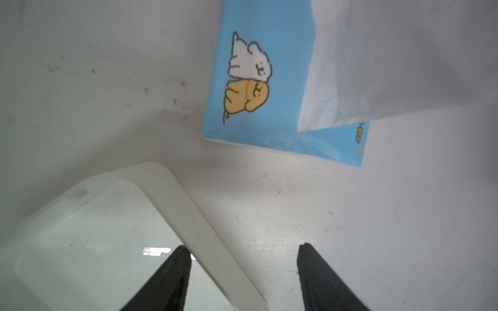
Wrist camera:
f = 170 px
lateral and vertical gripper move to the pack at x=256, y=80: right by 0 cm, up by 8 cm
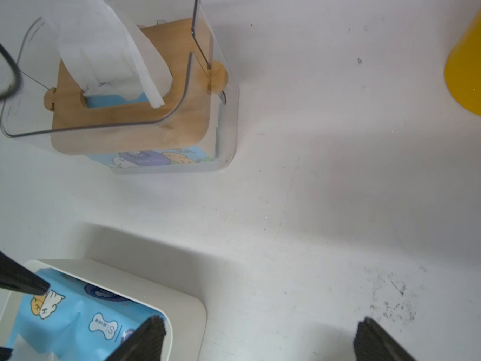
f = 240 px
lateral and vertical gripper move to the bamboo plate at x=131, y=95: left by 12 cm, up by 7 cm
